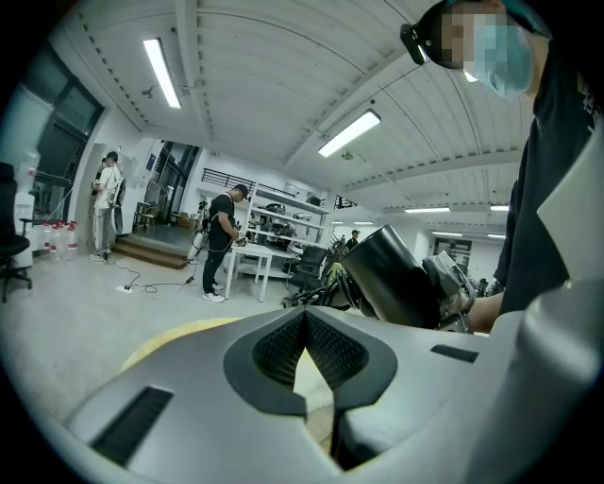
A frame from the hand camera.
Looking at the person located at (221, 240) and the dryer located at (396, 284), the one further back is the person.
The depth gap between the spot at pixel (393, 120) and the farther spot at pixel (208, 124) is 0.62 m.
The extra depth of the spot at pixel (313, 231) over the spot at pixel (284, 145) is 1.35 m.
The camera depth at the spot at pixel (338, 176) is 3.69 m.
